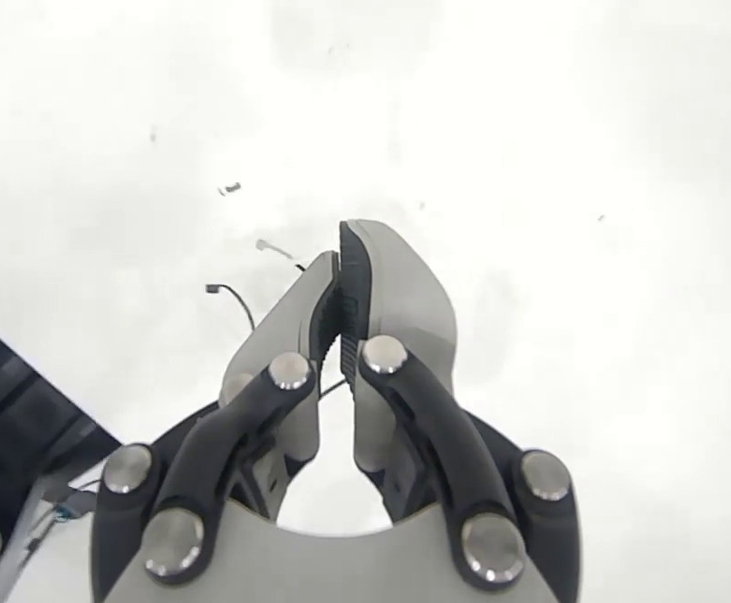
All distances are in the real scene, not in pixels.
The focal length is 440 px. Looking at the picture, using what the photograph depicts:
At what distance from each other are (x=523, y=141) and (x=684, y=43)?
0.063 meters

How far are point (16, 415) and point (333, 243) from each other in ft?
2.875

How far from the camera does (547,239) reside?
0.640 ft

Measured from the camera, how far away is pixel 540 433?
25.5 centimetres

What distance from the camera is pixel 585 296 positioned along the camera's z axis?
8.21 inches

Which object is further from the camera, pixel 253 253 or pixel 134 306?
pixel 134 306

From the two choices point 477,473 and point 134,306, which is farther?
point 134,306

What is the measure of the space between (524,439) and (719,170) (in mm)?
161

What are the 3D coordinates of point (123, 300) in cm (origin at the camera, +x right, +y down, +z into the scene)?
(-13.7, 0.0, 23.5)

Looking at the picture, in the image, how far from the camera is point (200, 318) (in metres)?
0.236

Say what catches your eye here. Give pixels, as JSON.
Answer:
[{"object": "thin black plastic zip tie", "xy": [214, 289]}]

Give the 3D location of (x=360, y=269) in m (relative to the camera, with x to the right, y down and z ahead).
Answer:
(-0.001, -0.009, 0.110)

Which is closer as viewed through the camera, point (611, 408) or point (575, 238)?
point (575, 238)

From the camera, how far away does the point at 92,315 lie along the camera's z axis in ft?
0.797

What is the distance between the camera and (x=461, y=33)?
0.154 meters

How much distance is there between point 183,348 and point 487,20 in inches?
8.80

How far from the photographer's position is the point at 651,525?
0.942 feet

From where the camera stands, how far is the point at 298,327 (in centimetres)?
10.0
